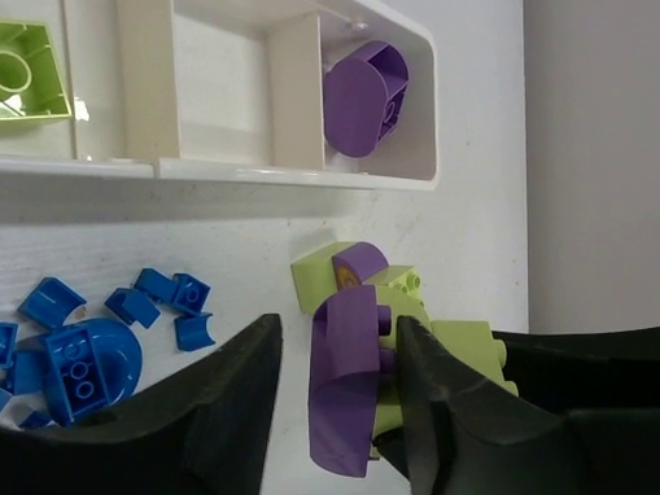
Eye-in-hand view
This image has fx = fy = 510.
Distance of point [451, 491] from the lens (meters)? 0.058 m
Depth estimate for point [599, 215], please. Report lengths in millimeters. 627 mm
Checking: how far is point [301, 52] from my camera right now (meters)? 0.271 m
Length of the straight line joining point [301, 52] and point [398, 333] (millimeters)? 190 mm
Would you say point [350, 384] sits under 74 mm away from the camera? nope
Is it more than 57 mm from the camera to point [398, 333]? yep
